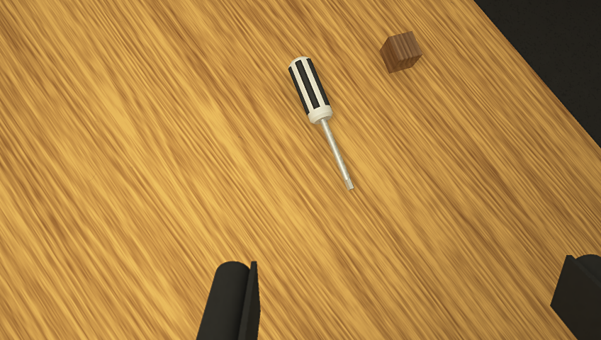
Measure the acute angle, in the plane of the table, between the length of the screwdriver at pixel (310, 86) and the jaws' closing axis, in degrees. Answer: 70°.
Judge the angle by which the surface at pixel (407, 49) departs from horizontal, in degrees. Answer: 0°.
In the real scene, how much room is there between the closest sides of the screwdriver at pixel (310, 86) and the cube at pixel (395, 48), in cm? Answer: 8.1 cm.
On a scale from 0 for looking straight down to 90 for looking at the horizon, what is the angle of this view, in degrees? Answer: 17°.
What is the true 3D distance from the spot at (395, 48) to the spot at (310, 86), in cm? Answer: 10.0 cm.
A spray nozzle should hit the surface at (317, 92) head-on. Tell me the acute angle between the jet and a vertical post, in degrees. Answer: 8°.
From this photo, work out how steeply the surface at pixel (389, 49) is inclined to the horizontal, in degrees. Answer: 89°.
